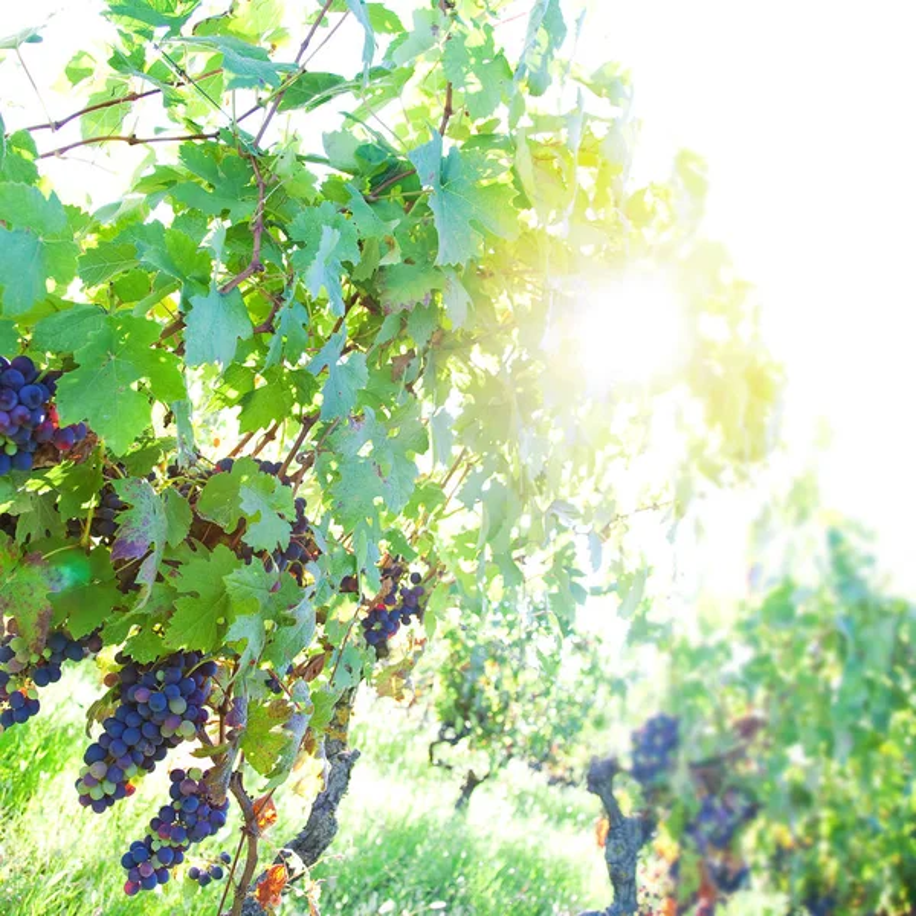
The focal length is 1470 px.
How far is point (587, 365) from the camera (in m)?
1.530
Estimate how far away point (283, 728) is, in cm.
142.6
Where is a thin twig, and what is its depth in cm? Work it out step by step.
Position in the image: (113, 103)
Endpoints: (23, 129), (222, 69)
Size in the image = √((222 − 23)² + (129 − 69)²) = 208 px
Actual size ≈ 21.4 cm
Distance = focal length × actual size ÷ size in the image = 1470 × 21.4 ÷ 208 = 151.2 cm
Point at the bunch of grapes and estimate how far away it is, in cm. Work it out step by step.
Position in the image: (145, 725)
Endpoints: (83, 805), (199, 655)
Size in the image = √((199 − 83)² + (805 − 655)²) = 190 px
Actual size ≈ 18.3 cm
Distance = focal length × actual size ÷ size in the image = 1470 × 18.3 ÷ 190 = 141.6 cm
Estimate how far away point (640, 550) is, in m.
2.018
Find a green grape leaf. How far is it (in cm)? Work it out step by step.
Position in the image: (118, 380)
Endpoints: (92, 428), (151, 321)
Size in the image = √((151 − 92)² + (428 − 321)²) = 122 px
Actual size ≈ 10.3 cm
Distance = focal length × actual size ÷ size in the image = 1470 × 10.3 ÷ 122 = 124.1 cm
